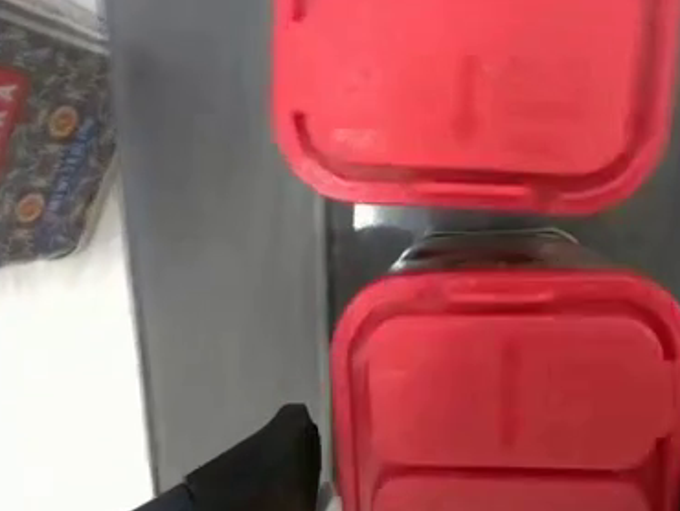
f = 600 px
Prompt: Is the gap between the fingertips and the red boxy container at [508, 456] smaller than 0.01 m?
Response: No

